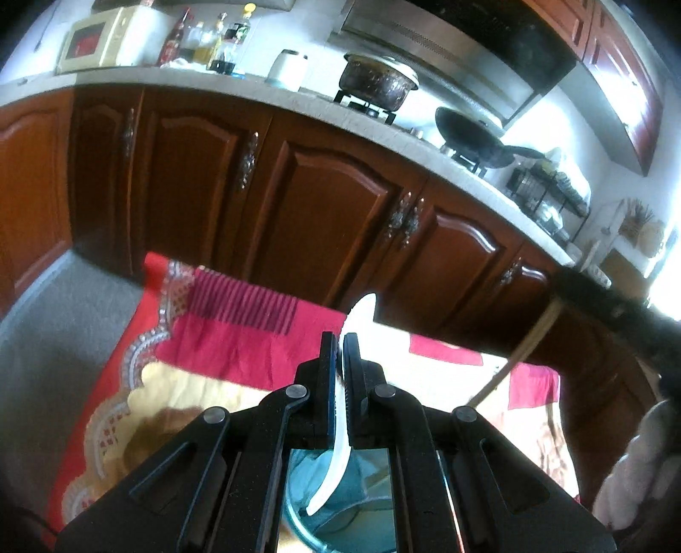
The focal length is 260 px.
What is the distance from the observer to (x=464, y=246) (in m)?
0.694

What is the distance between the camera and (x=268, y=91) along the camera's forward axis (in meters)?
0.455

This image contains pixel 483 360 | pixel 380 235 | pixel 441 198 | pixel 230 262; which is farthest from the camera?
pixel 230 262

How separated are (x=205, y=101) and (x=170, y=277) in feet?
1.559

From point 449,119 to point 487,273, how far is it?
0.524m

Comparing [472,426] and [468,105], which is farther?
[468,105]

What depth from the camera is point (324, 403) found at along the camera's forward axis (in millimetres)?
78

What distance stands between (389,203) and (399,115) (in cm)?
62.1

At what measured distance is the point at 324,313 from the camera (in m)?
0.324

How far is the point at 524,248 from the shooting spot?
68.3 cm

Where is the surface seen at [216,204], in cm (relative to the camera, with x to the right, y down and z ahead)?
(-32.1, -19.9, 63.3)

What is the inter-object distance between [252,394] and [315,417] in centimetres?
22.0

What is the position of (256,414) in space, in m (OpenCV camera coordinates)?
(-0.024, 0.041, 0.068)

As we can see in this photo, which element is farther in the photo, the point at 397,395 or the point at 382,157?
the point at 382,157

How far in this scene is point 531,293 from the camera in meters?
0.789

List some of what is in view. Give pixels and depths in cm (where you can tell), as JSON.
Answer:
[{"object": "white plastic spoon", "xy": [359, 313], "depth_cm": 16.1}, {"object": "teal glass jar", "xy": [323, 511]}]

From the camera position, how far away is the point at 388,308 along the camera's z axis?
832mm

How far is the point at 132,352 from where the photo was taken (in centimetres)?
22.4
